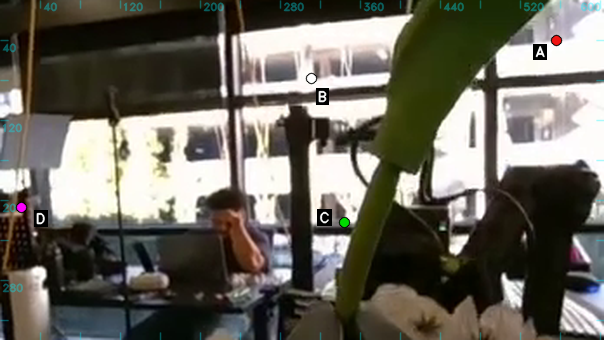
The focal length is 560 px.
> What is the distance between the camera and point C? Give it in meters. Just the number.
3.04
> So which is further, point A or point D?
point A
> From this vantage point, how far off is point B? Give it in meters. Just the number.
3.55
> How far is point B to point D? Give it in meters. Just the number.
1.90
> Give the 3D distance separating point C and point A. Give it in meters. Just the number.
1.55
